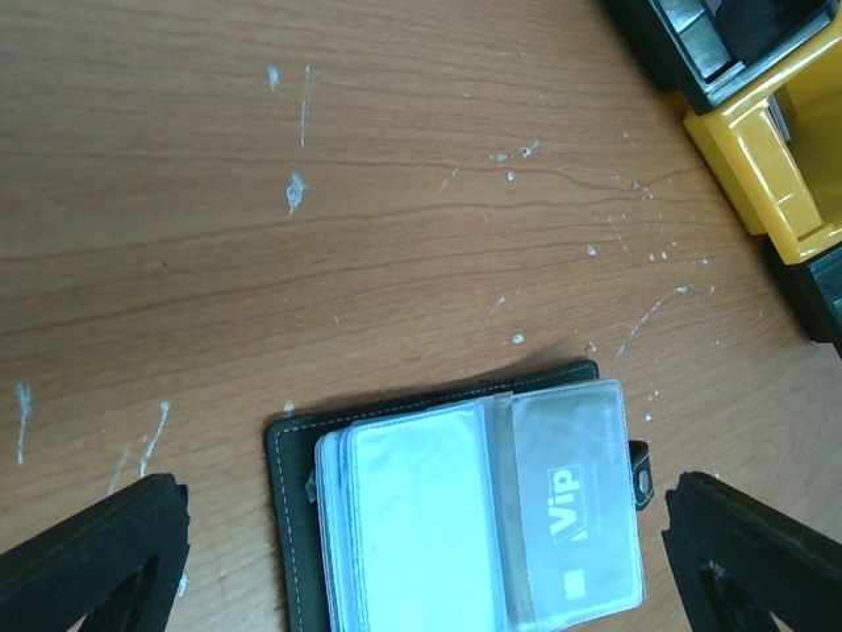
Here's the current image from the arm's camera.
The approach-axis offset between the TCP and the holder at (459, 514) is 0.063 m.
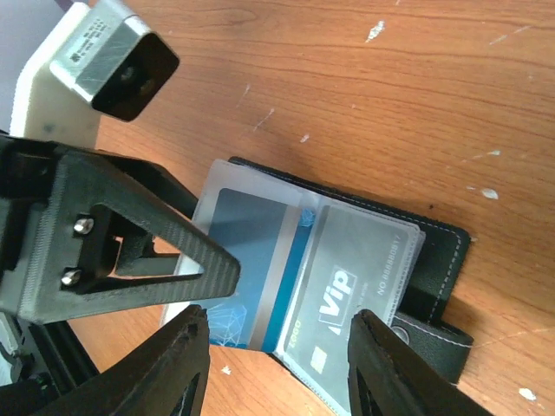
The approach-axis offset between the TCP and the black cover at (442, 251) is 0.055 m.
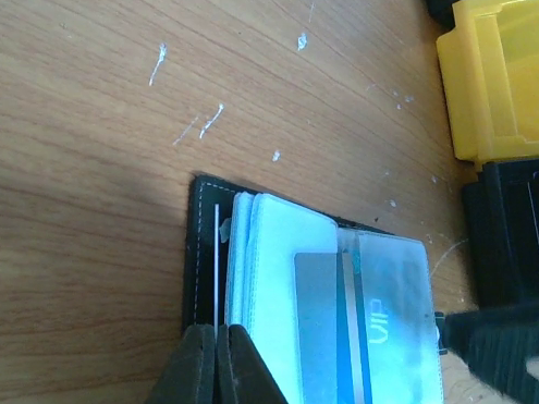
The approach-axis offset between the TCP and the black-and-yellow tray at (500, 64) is 0.236 m.
